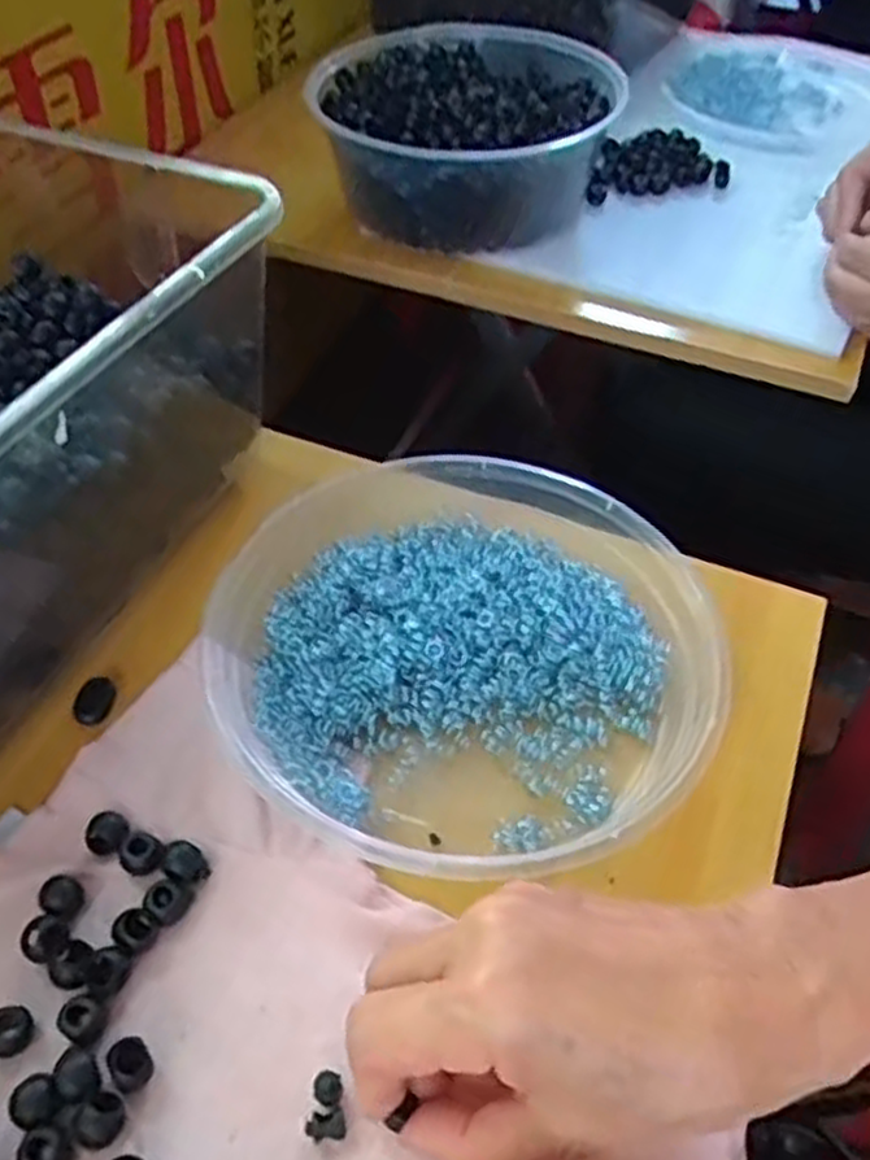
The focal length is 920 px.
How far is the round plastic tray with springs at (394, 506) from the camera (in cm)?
38.5
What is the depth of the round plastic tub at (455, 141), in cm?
73.2
